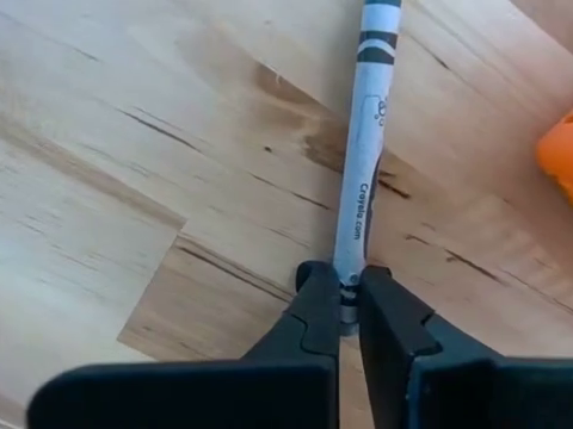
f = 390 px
(1) Please report the distance between the lens and the grey crayon at (x=359, y=167). Report lengths in cm. Reply in plain English.
Solution: The z-distance from the camera to the grey crayon at (x=359, y=167) is 8.8 centimetres.
(2) Please report the distance between the lens and pixel (x=396, y=227). Report lengths in cm. Reply in plain English.
Solution: The z-distance from the camera to pixel (x=396, y=227) is 10.0 centimetres.
(3) Please report the distance between the lens and pixel (x=63, y=182). Report lengths in cm. Reply in plain English.
Solution: The z-distance from the camera to pixel (x=63, y=182) is 9.9 centimetres.
(4) Please report the distance between the lens and pixel (x=148, y=359). Report lengths in cm. Reply in plain English.
Solution: The z-distance from the camera to pixel (x=148, y=359) is 11.3 centimetres.
(5) Please report the distance between the lens and pixel (x=23, y=104). Report lengths in cm. Reply in plain English.
Solution: The z-distance from the camera to pixel (x=23, y=104) is 9.4 centimetres.
